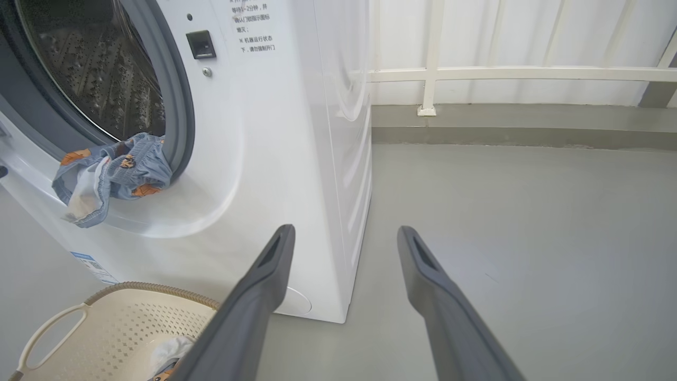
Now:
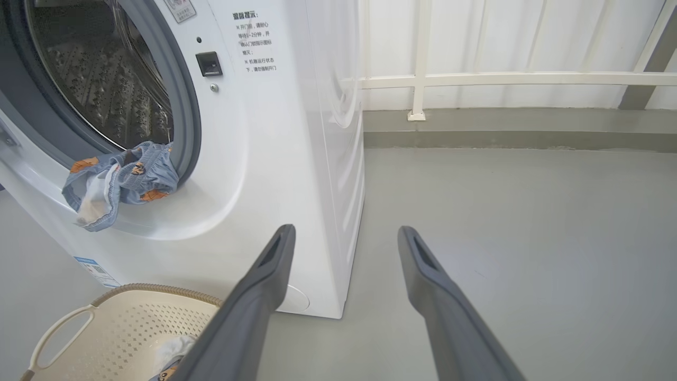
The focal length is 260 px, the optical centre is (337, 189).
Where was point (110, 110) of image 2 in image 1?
[108, 100]
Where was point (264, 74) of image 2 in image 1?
[261, 54]
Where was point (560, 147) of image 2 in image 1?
[577, 146]
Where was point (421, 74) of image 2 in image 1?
[433, 67]
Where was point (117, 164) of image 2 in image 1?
[108, 156]
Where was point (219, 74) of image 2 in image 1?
[212, 56]
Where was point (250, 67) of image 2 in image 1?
[245, 47]
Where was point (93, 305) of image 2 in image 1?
[86, 303]
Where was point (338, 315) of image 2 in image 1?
[341, 320]
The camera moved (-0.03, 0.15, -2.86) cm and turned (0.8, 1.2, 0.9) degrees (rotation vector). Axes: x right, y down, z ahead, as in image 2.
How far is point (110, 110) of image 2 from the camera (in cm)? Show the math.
Same point in image 1: (108, 100)
Lens distortion: too large to triangulate
Depth by eye: about 52.5 cm
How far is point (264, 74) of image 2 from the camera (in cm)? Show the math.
Same point in image 1: (261, 54)
Lens distortion: small
Without the rotation = (261, 54) rotated by (-0.8, -1.2, -0.9) degrees = (254, 59)
Disparity in y = 59 - 74 = -15 px
Pixels from centre = 59 - 189 = -130 px
Depth = (focal length * move down - pixels from centre * move ahead) / disparity = (260 * 0.15 - (-130) * (-2.86)) / (-15) = (39 - 371.8) / (-15) = -332.8 / (-15) = 22.2 cm
